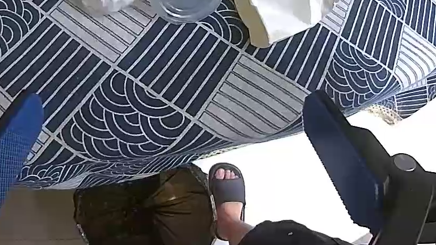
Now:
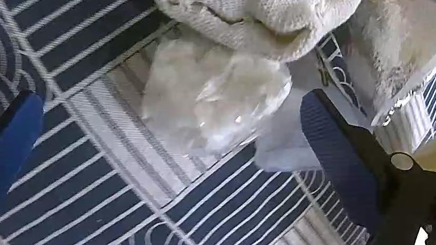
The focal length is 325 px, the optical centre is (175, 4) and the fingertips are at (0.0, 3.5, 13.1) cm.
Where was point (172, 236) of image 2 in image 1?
[127, 81]
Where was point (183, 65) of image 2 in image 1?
out of view
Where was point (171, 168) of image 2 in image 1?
[113, 36]
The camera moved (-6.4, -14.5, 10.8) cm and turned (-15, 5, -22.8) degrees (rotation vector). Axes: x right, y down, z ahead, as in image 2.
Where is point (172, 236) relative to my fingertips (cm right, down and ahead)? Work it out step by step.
In image 1: (127, 81)
Lens distortion: too large to triangulate
Estimated depth: about 13.7 cm
Right of the camera: about -0.2 cm
Down from the camera: about 12.1 cm
From the fingertips = (right, down, depth) - fingertips = (-0.2, 12.1, 13.7) - (0.0, 3.5, 13.1) = (-0.2, 8.6, 0.6) cm
Is that point where the fingertips would close? no
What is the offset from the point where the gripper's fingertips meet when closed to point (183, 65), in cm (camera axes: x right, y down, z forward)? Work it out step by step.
In image 1: out of view, so can't triangulate
Estimated depth: about 11.9 cm
Right of the camera = (x - centre x) * depth / focal length = (183 - 175) * 11.9 / 325 = 0.3 cm
Down from the camera = (y - centre y) * depth / focal length = (65 - 4) * 11.9 / 325 = 2.2 cm
From the fingertips = (right, down, depth) - fingertips = (0.3, 2.2, 11.9) - (0.0, 3.5, 13.1) = (0.3, -1.3, -1.2) cm
Is that point where the fingertips would close? maybe
